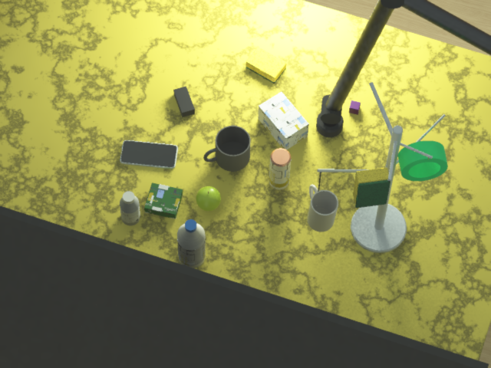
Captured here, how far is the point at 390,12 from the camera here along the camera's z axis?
3.79 m

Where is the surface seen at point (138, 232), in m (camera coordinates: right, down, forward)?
(-0.275, 0.125, 4.159)

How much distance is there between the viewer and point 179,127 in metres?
4.31

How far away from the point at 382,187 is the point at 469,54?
0.84 m

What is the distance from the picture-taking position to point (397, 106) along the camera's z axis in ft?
14.27

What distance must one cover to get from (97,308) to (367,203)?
2.385 ft

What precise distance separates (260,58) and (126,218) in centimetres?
60.2

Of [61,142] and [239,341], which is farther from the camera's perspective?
[61,142]

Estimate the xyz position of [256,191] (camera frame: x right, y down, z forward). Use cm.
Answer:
(2.9, 1.9, 422.2)

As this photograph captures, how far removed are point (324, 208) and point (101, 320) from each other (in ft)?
2.05

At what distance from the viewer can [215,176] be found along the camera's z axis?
13.912ft

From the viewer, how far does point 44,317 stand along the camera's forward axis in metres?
4.16

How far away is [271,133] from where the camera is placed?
14.098ft

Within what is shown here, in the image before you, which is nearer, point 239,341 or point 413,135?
point 239,341

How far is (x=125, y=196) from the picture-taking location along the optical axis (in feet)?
13.38

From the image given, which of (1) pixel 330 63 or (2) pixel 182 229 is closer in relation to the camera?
(2) pixel 182 229

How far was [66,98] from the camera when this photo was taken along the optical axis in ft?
14.26
